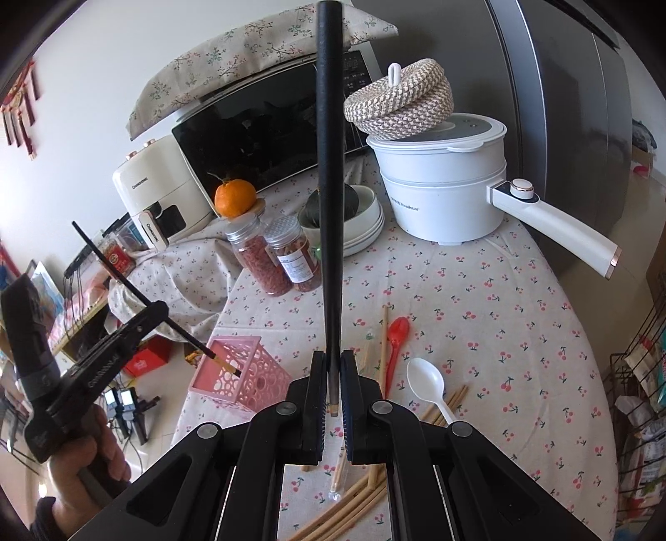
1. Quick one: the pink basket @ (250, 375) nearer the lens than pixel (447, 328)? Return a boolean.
True
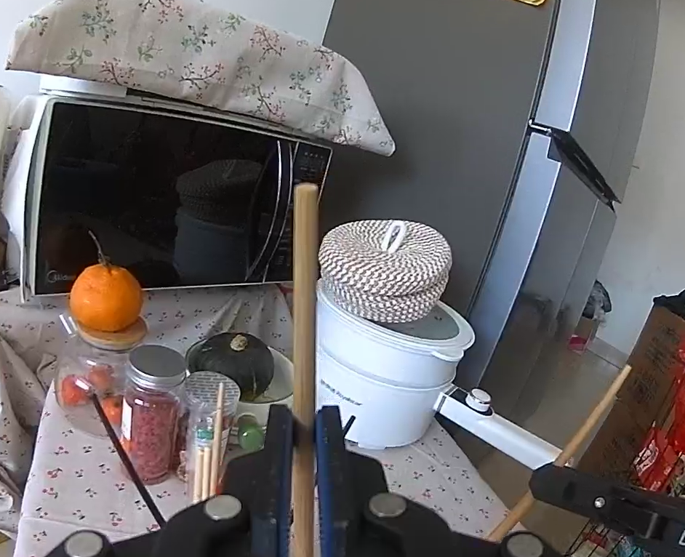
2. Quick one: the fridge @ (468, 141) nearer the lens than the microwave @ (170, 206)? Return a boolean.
False
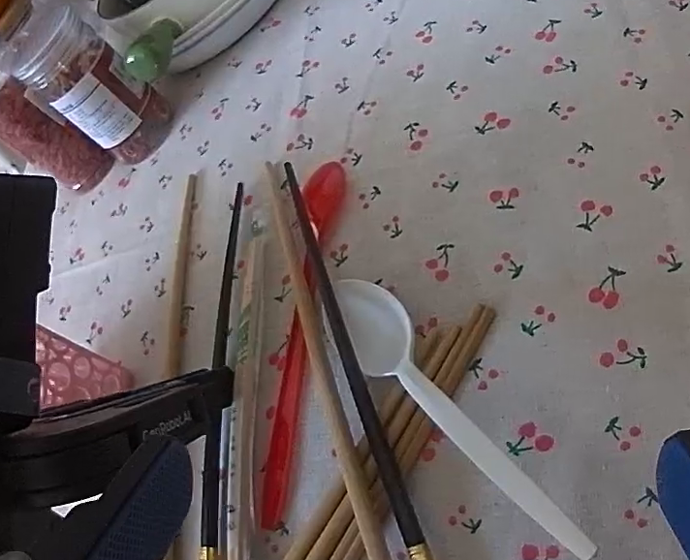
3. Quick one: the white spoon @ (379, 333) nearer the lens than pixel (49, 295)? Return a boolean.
True
